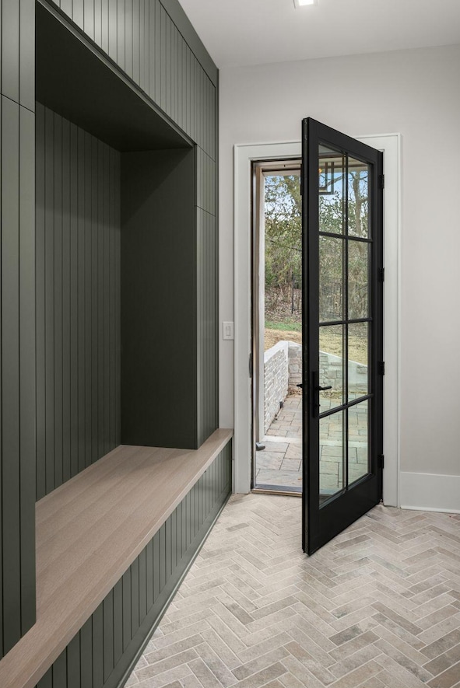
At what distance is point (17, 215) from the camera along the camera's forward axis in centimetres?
127

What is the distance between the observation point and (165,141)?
8.91 ft

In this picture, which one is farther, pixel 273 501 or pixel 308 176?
pixel 273 501

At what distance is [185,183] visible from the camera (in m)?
2.86

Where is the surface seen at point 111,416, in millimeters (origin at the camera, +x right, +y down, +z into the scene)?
(-683, 417, 2933)

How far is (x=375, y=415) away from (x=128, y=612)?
6.34 feet

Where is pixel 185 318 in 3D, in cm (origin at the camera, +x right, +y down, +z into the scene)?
(-25, -15, 291)

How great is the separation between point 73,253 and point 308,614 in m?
1.95

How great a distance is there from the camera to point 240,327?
131 inches

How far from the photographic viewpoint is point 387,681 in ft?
5.73

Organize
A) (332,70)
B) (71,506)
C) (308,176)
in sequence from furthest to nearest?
(332,70), (308,176), (71,506)

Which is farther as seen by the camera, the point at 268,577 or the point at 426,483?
the point at 426,483

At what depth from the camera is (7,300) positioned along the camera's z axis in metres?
1.24

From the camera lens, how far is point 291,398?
6.64 m

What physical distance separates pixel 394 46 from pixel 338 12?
0.56 m

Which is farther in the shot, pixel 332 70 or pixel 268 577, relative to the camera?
pixel 332 70

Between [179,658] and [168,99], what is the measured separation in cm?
238

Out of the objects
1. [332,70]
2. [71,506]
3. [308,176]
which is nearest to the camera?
[71,506]

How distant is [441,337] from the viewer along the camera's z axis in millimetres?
3121

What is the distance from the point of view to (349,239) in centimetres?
288

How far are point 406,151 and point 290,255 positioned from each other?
3576mm

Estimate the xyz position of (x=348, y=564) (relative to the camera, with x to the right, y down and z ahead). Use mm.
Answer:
(586, 1090, 2518)

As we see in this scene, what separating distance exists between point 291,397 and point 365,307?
147 inches
